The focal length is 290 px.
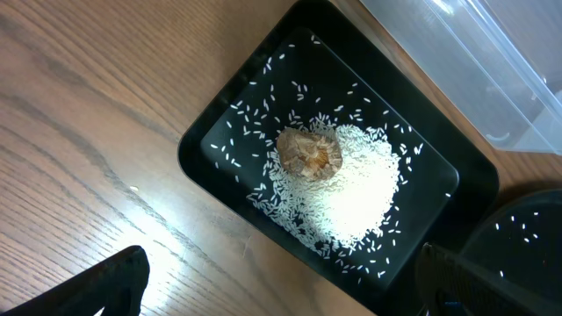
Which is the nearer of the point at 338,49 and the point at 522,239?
the point at 338,49

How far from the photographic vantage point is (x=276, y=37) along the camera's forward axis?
0.870 feet

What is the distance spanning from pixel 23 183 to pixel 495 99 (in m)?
0.423

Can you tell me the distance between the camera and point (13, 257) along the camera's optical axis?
0.233m

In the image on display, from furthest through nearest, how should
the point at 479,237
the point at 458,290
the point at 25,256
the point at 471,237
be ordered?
1. the point at 479,237
2. the point at 471,237
3. the point at 25,256
4. the point at 458,290

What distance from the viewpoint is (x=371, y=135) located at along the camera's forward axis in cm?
29.5

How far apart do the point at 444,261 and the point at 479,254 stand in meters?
0.318

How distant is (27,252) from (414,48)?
0.399m

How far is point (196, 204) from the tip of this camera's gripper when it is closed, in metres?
0.185

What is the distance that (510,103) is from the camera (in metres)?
0.257

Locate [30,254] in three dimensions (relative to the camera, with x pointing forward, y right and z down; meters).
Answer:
(0.236, -0.211, 0.080)

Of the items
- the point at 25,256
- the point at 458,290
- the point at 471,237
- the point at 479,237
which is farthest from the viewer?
the point at 479,237

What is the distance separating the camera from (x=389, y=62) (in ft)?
0.853

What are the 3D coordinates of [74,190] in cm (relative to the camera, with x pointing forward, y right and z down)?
(24.1, -17.8, 2.7)

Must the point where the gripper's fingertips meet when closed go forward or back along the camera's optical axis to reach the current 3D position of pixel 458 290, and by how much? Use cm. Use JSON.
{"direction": "back", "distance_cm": 2.3}

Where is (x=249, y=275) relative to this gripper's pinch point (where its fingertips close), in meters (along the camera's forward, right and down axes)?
(0.181, -0.031, 0.080)

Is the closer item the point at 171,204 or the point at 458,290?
the point at 458,290

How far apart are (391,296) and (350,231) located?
0.282 ft

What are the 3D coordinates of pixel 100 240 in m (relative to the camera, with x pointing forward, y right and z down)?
(0.247, -0.159, 0.071)

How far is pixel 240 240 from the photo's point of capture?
27.3cm

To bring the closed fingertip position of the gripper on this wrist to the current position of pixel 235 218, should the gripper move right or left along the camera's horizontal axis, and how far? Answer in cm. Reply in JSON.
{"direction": "left", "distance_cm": 4.4}

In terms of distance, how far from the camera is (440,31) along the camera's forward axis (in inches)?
9.64

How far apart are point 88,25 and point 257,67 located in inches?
5.78

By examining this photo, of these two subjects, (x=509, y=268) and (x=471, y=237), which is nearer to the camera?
(x=471, y=237)

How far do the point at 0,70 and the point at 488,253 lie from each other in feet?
1.680

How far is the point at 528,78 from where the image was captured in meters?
0.222

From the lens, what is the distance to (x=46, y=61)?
23.4cm
